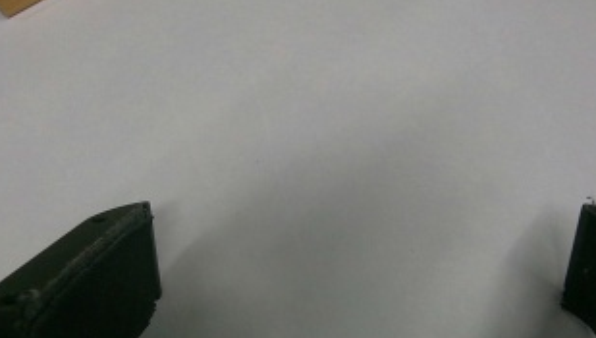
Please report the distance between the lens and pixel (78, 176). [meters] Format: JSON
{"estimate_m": 0.123}
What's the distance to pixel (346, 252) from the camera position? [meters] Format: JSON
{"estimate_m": 0.109}
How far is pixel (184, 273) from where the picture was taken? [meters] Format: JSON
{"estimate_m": 0.101}
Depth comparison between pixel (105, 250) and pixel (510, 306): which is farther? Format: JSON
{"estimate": "pixel (510, 306)"}
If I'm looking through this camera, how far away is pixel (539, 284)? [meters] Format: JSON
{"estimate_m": 0.092}
